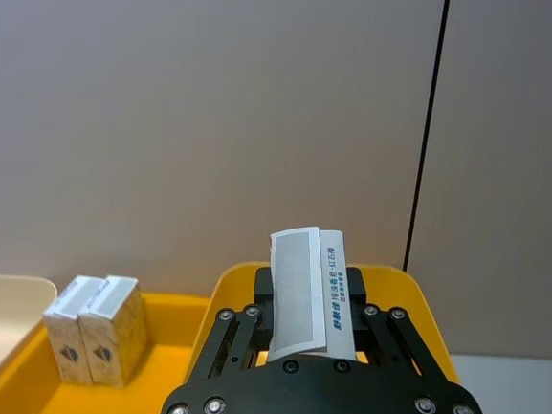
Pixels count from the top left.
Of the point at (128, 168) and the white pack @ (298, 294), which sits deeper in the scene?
the point at (128, 168)
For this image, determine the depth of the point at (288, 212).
38.0 centimetres
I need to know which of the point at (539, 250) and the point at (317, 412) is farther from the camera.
the point at (539, 250)
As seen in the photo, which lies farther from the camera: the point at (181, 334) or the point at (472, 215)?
the point at (181, 334)
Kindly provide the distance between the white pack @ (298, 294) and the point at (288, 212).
23.0 centimetres
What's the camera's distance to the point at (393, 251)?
38.8 centimetres
